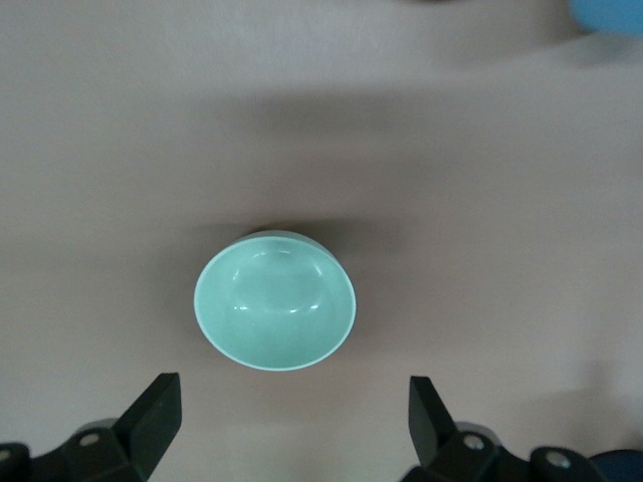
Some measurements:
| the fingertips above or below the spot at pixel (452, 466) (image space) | Above |
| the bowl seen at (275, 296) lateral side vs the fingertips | Left |
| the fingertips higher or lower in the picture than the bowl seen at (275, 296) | Lower |
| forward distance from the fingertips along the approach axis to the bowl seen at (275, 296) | 210 mm |
